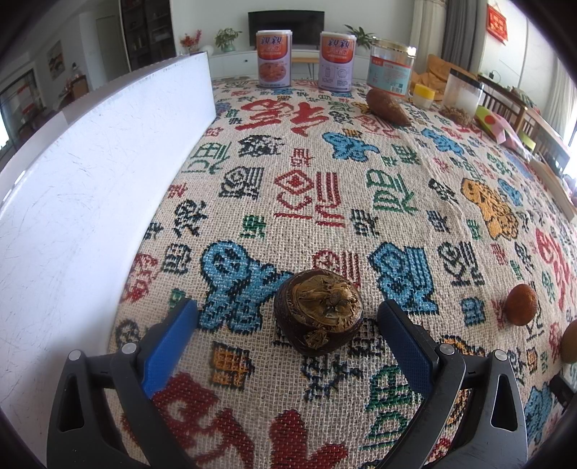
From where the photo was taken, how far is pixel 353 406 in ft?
0.270

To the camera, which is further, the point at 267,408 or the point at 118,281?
the point at 118,281

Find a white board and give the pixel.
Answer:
(90, 173)

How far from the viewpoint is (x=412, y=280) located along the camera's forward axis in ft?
0.402

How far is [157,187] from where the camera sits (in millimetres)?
156

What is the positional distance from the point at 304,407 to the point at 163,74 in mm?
245

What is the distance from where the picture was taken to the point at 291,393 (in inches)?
3.48

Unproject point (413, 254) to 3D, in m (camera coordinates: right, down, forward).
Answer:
(0.087, 0.011, 0.135)

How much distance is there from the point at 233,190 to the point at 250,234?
0.048 meters

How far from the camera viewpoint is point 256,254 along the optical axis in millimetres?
135

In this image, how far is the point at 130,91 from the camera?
0.095 meters

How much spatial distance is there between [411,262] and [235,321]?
0.115m

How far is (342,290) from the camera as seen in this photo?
9.5 centimetres

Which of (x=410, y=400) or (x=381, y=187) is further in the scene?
(x=381, y=187)

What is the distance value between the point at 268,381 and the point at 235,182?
0.483 feet

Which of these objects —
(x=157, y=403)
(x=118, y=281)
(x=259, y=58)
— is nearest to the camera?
(x=157, y=403)

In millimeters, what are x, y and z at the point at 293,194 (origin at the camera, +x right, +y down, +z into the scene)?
(6, -33, 167)

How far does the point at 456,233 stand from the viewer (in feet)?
0.471
